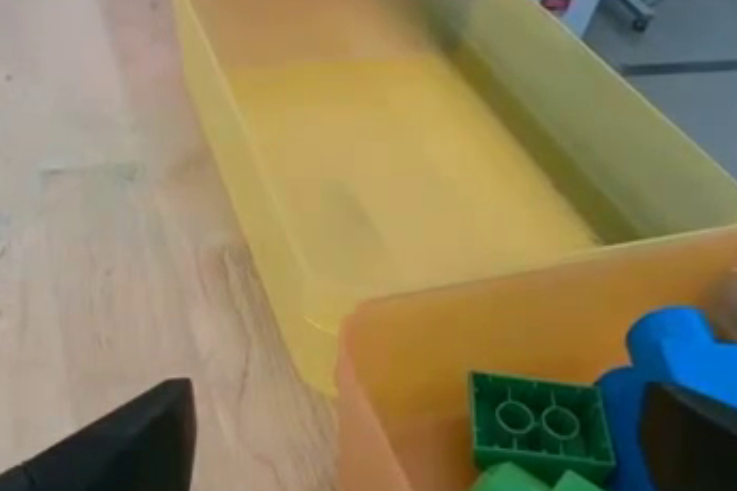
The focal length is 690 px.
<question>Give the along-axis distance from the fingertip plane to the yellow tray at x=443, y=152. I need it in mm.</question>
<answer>280 millimetres</answer>
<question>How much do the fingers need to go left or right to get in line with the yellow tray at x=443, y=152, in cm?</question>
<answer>3 centimetres to the right</answer>
